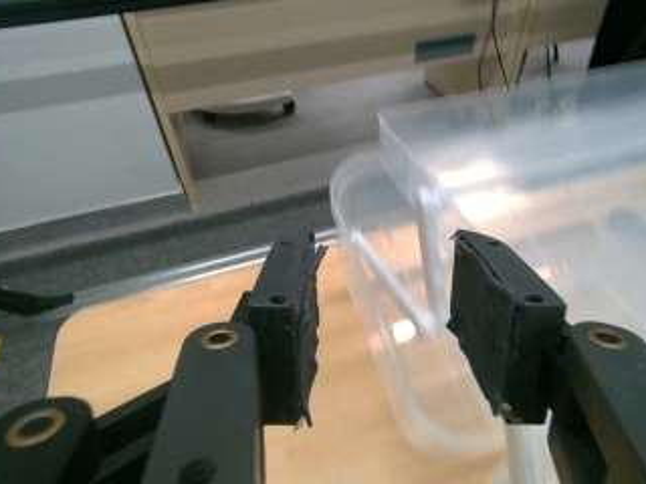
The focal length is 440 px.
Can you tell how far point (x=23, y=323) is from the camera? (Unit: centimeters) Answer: 114.3
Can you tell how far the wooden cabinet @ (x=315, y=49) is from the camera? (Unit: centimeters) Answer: 126.4
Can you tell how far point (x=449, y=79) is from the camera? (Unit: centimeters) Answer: 182.6
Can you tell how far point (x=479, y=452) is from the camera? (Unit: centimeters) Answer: 28.5
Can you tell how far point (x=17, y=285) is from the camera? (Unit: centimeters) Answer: 125.0
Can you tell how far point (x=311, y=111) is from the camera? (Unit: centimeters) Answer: 188.8
